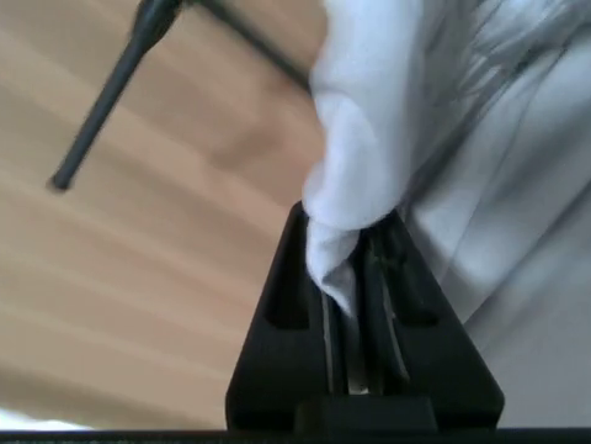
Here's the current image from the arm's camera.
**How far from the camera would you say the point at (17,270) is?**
approximately 31.2 in

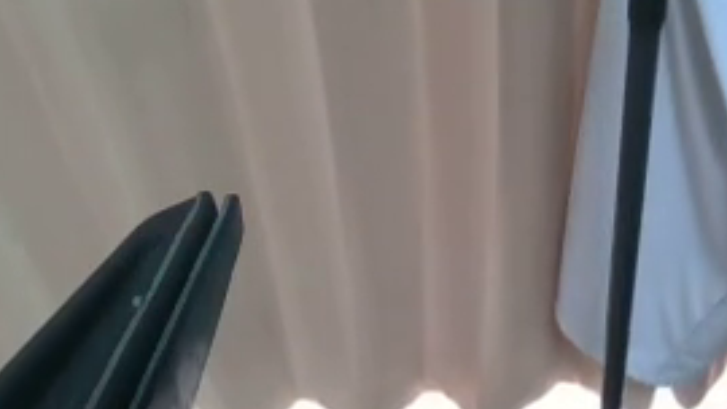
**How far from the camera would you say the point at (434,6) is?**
approximately 31.5 in

